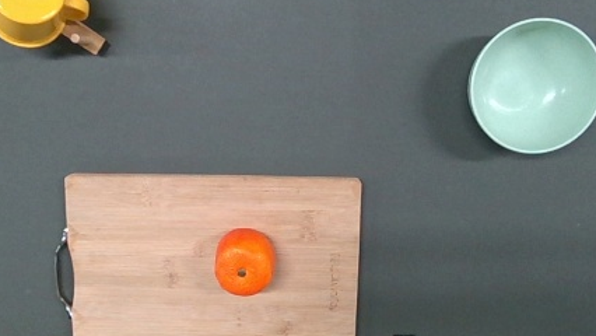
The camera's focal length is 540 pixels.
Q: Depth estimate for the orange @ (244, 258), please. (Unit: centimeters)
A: 55.7 cm.
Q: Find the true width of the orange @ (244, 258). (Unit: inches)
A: 2.4 in.
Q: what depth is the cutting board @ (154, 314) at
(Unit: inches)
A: 24.8 in.
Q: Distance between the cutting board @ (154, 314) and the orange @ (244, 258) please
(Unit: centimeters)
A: 15.1 cm.
